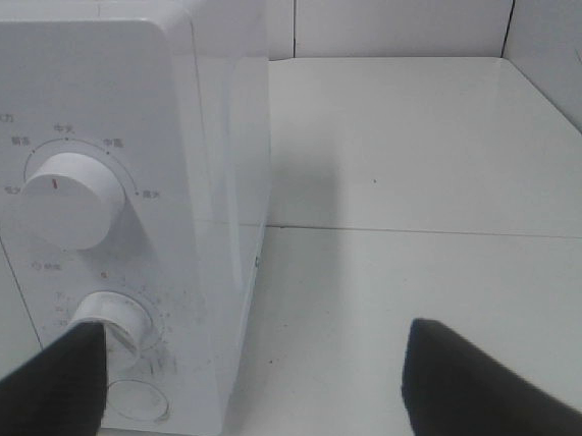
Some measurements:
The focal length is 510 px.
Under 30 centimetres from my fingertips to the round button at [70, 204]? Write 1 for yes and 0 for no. 1
